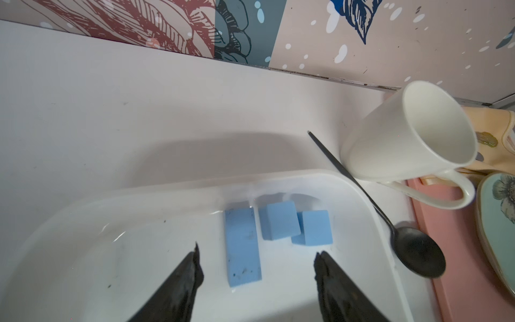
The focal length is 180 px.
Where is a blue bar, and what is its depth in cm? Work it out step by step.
Location: (242, 248)
Edges: (225, 248), (258, 245)
Size in pixels = √((258 − 225)² + (248 − 245)²) = 33 px
True size ≈ 3.0 cm
Depth = focal length × true size / size in pixels = 180 × 3.0 / 33 = 16.4 cm
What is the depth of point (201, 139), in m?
0.209
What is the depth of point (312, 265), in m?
0.190
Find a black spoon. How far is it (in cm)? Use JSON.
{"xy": [420, 253], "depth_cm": 20.9}
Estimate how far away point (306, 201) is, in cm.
20.9
